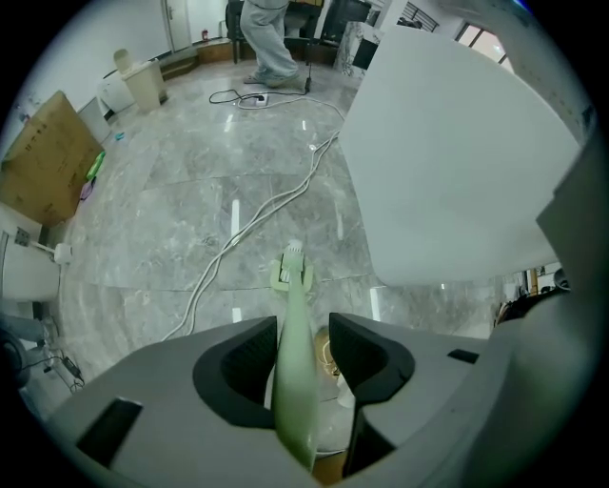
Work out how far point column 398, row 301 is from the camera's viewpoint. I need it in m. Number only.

0.450

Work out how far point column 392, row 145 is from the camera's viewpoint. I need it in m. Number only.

0.320

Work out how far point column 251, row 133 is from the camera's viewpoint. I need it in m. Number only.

0.544

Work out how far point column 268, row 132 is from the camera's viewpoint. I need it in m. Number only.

0.562

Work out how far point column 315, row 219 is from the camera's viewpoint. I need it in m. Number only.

0.476

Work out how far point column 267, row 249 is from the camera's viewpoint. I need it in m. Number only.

0.422

